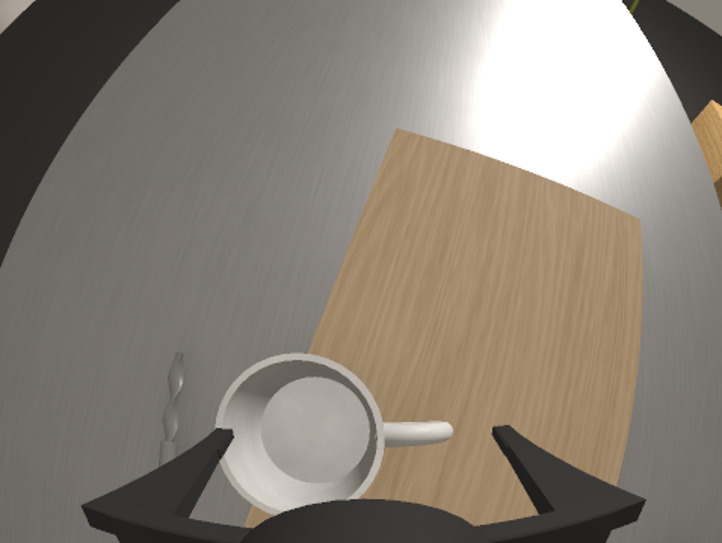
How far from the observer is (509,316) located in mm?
240

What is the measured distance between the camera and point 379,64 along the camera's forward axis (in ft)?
1.102

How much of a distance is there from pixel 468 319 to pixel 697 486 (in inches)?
10.48

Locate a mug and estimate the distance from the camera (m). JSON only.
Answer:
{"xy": [308, 433], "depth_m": 0.206}

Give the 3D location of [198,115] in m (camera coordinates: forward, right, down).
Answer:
(0.308, -0.153, -0.147)

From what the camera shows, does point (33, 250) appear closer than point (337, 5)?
Yes

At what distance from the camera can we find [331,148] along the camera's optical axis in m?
0.291

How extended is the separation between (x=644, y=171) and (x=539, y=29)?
243 millimetres

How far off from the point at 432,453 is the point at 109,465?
0.726ft

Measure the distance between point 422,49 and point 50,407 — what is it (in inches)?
19.03

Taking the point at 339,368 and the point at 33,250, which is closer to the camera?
the point at 339,368

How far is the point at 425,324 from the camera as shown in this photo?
237 mm

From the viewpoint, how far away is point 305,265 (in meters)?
0.253

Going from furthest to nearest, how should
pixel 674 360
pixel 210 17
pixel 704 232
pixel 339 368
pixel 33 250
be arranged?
pixel 210 17, pixel 704 232, pixel 33 250, pixel 674 360, pixel 339 368

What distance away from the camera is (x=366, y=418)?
0.211m

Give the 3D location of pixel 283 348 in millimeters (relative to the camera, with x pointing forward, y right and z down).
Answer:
(231, -50, 49)

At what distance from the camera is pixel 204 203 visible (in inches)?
10.66

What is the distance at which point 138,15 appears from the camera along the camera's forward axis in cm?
177.9
